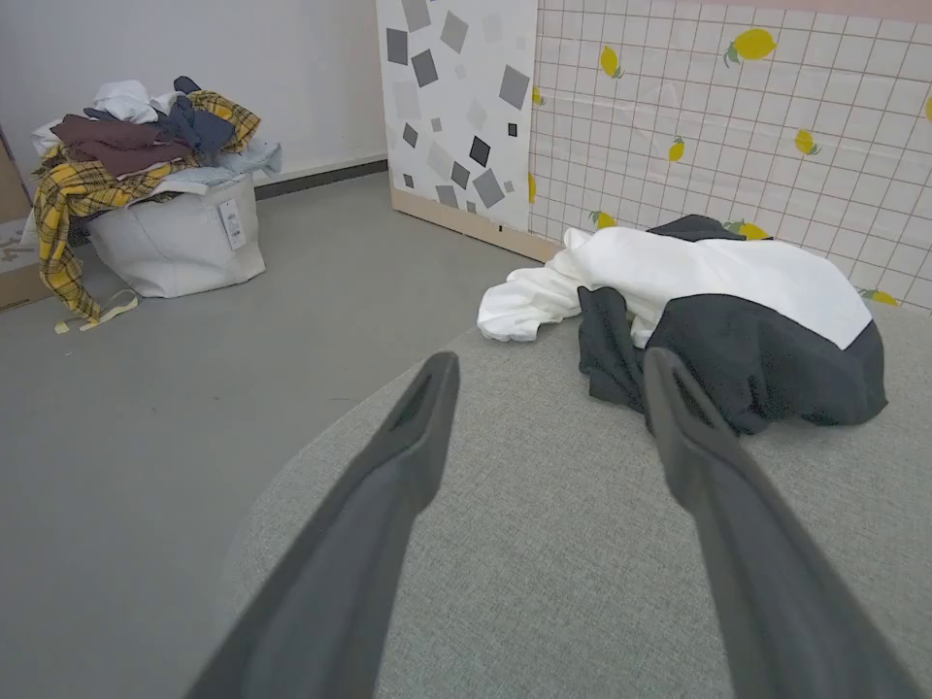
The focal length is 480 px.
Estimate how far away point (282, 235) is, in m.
1.481
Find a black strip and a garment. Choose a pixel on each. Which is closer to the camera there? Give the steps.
Black strip: pixel (282, 187), depth ~ 174.0 cm
Garment: pixel (131, 147), depth ~ 93.6 cm
Depths: 93.6 < 174.0
Closer: garment
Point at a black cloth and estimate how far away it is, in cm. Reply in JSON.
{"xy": [774, 375], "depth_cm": 27.2}
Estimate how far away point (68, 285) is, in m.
1.011
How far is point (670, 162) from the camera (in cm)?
101.8
